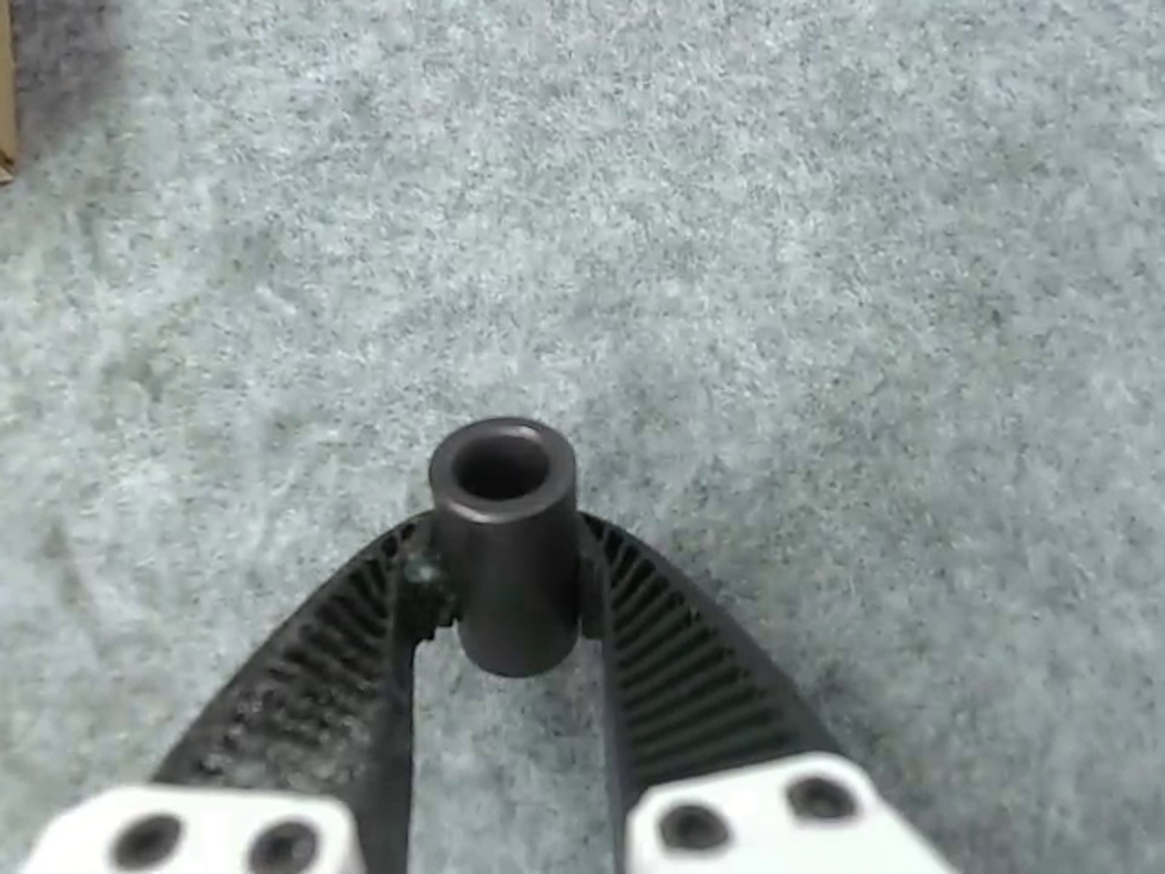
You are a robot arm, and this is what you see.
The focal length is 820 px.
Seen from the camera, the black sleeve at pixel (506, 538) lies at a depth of 104mm.
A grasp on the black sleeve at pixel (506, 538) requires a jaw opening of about 19mm.
